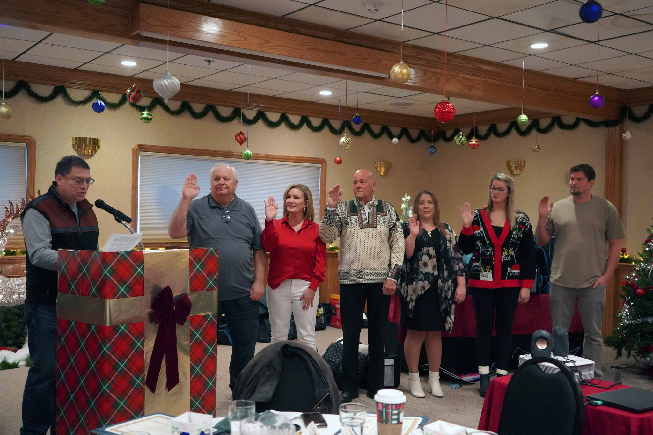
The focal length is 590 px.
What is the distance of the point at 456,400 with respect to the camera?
4133 mm

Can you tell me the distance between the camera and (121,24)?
4164 mm

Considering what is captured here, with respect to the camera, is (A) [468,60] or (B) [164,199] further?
(B) [164,199]

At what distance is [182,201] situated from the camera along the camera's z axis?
3.12m

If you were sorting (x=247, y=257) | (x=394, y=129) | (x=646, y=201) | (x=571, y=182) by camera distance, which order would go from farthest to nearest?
1. (x=394, y=129)
2. (x=646, y=201)
3. (x=571, y=182)
4. (x=247, y=257)

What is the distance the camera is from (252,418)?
146 cm

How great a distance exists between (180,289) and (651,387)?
162 inches

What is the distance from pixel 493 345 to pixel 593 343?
2.41 feet

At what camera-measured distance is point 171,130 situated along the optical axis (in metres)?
7.12

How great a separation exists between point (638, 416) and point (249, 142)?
622cm

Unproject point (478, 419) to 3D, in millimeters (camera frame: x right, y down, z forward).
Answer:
(969, 1287, 3746)

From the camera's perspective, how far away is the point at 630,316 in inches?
195

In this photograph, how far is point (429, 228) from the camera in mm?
4176

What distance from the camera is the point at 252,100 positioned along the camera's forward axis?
761 cm

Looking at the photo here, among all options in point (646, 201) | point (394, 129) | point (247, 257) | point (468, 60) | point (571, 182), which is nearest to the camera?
point (247, 257)

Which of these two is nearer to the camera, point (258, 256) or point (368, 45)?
point (258, 256)

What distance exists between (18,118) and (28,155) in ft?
1.31

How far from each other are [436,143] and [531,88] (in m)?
3.31

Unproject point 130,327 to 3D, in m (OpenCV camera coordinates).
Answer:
(-0.70, 0.39, 2.10)

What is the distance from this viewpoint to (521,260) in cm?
417

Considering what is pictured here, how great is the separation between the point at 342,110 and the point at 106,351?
6705 millimetres

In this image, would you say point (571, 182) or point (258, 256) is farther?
point (571, 182)

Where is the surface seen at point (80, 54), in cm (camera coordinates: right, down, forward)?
(-237, -157, 566)
